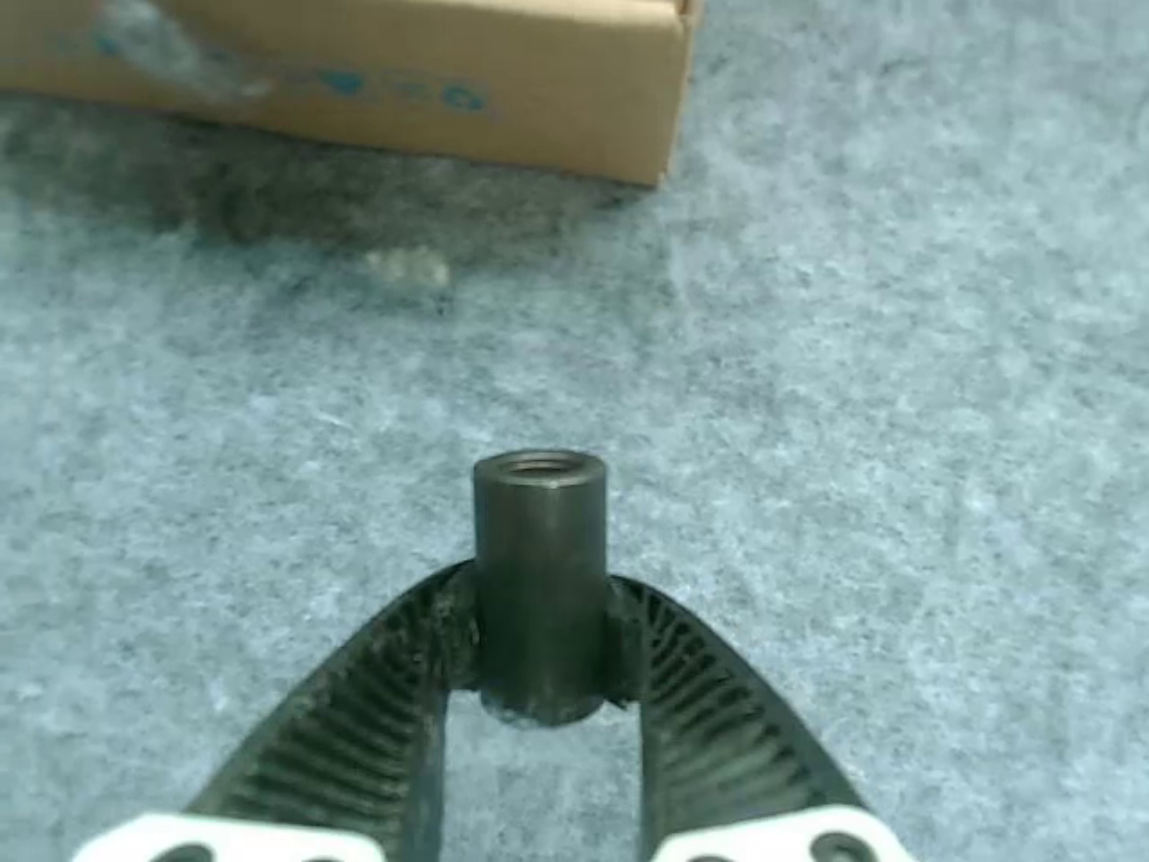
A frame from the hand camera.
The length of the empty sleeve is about 3.7 cm.
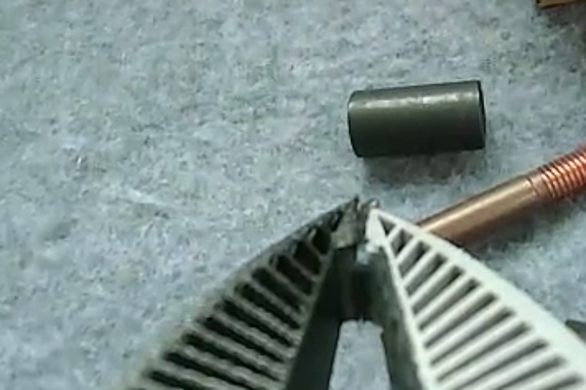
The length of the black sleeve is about 3.5 cm.
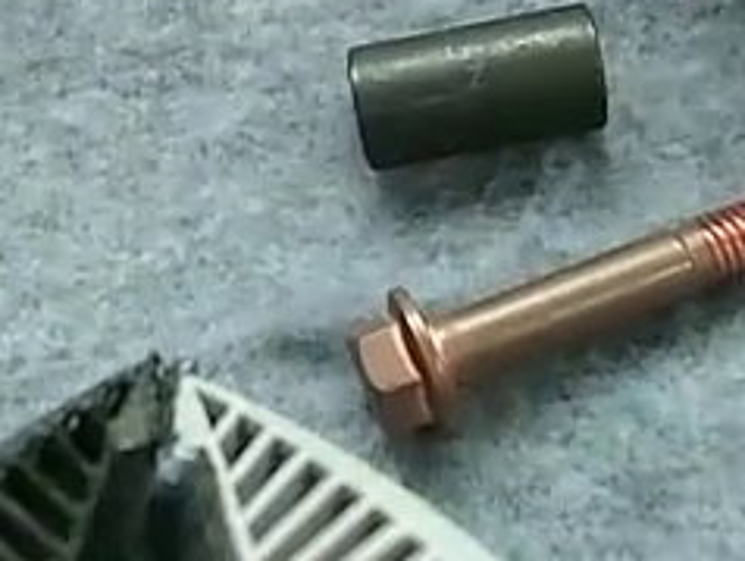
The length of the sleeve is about 3.4 cm.
